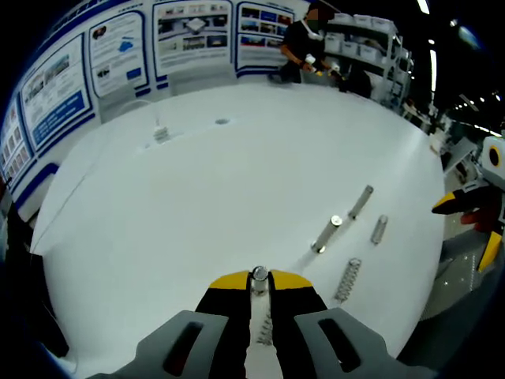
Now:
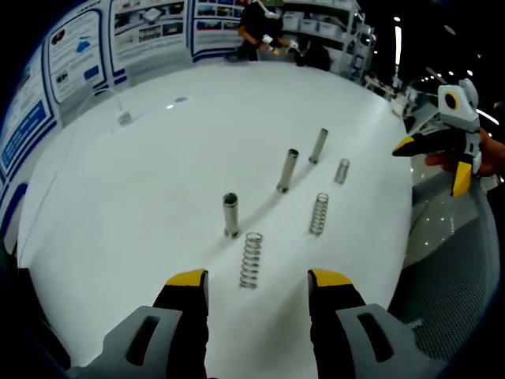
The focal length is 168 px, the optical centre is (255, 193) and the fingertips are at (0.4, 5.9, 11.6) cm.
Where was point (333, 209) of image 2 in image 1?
[363, 273]
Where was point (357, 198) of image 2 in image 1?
[388, 260]
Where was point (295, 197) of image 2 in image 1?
[329, 257]
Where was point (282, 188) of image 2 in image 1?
[316, 248]
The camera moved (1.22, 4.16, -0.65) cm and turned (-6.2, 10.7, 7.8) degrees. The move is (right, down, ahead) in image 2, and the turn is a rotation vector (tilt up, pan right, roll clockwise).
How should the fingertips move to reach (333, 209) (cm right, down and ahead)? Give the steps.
Same point in image 1: (363, 273)
Lens distortion: too large to triangulate
Estimated depth ≈ 19.5 cm
Right of the camera ≈ 9.9 cm
Down from the camera ≈ 2.0 cm
Offset = (right, down, depth) - fingertips = (9.9, 2.0, 19.5) - (0.4, 5.9, 11.6) = (9.5, -3.9, 7.9) cm
Would the fingertips close on that exact spot? no
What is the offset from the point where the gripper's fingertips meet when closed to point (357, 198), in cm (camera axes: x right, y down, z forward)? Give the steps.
Same point in image 1: (388, 260)
Lens distortion: too large to triangulate
Estimated depth ≈ 21.1 cm
Right of the camera ≈ 14.8 cm
Down from the camera ≈ 0.7 cm
Offset = (right, down, depth) - fingertips = (14.8, 0.7, 21.1) - (0.4, 5.9, 11.6) = (14.4, -5.2, 9.5) cm
Would the fingertips close on that exact spot? no
